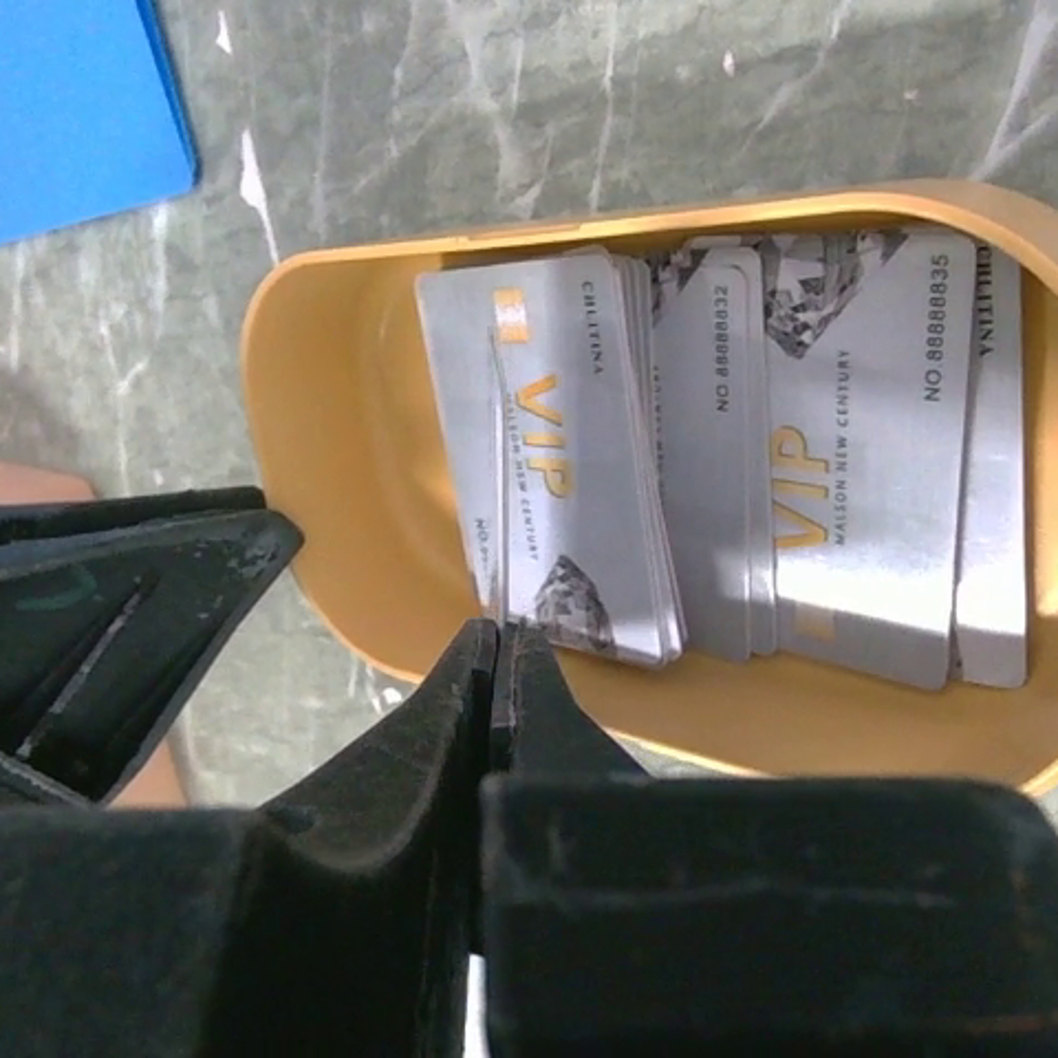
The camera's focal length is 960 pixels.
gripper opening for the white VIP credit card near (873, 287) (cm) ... 3.5
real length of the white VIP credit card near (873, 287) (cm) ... 8.5
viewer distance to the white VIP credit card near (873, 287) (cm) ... 16.5
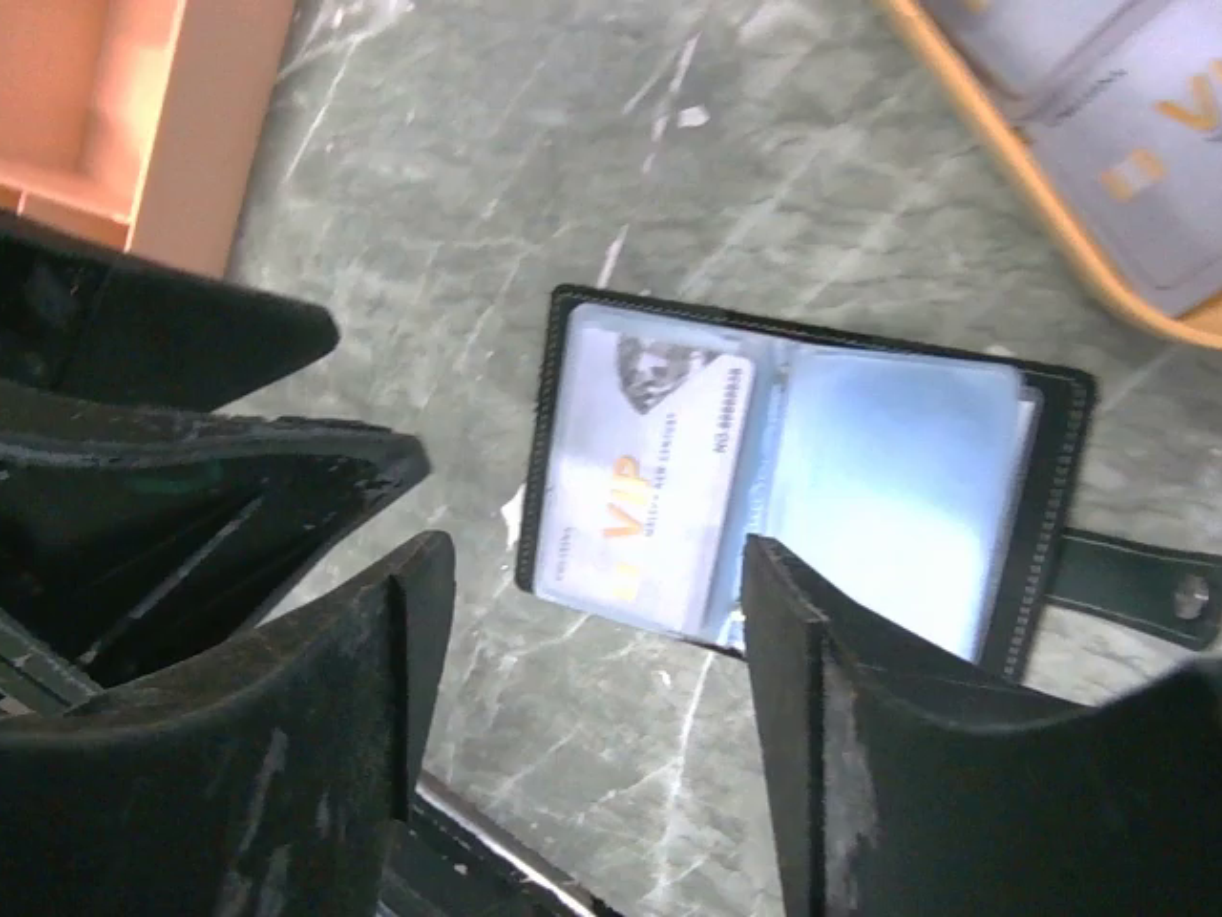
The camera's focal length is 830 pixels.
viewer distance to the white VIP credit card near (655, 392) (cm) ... 24.7
